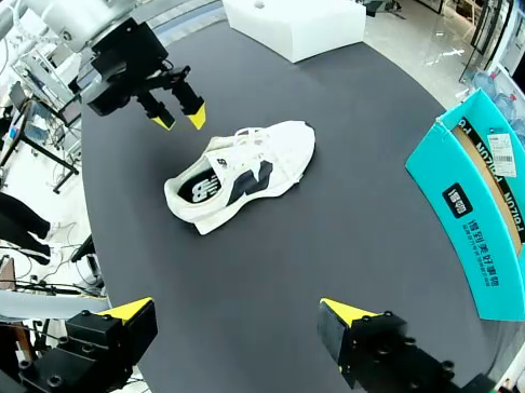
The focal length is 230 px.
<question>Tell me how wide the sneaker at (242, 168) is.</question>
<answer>118 millimeters</answer>
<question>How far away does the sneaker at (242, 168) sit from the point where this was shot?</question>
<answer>339 millimeters</answer>
